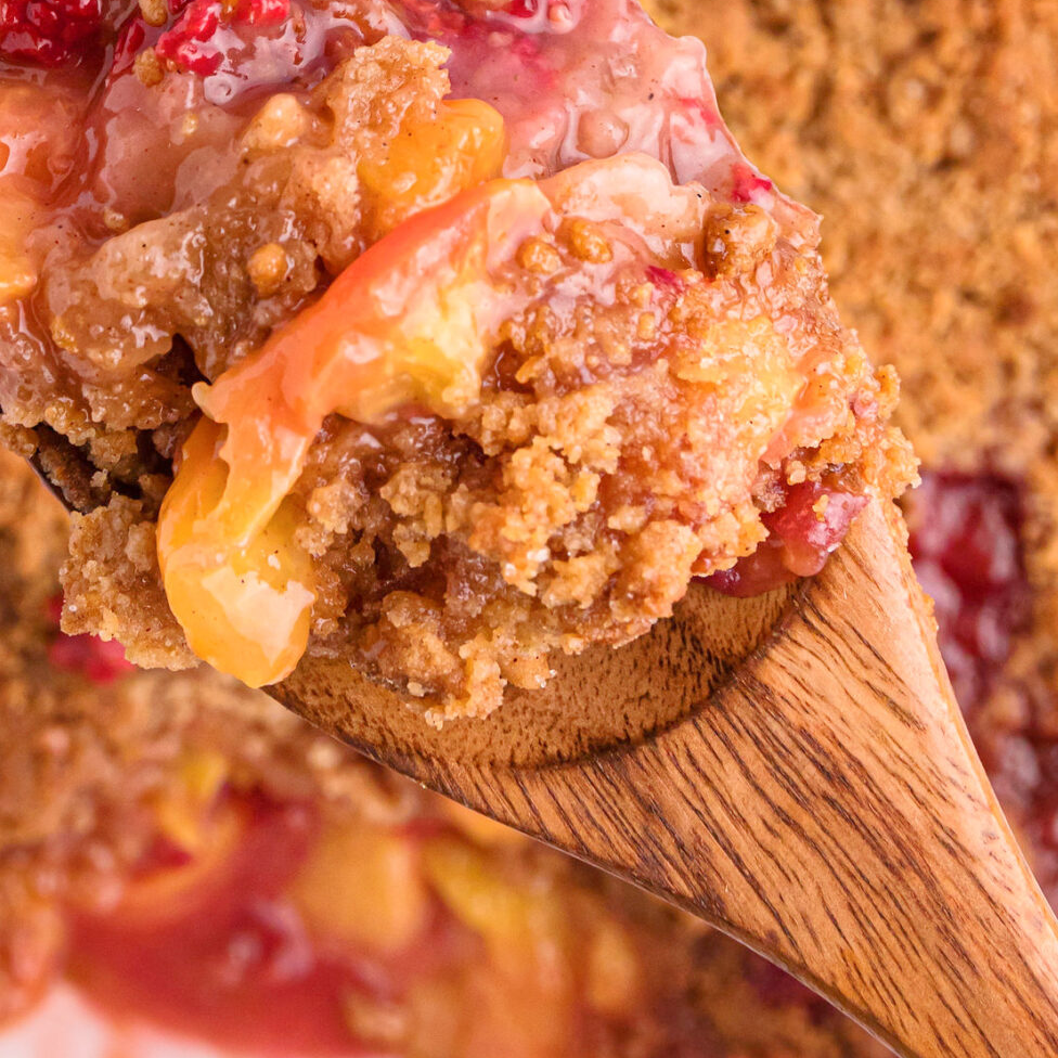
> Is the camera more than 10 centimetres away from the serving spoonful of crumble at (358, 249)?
yep
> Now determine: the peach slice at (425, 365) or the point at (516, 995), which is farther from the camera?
the point at (516, 995)
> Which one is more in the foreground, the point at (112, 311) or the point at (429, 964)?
the point at (112, 311)
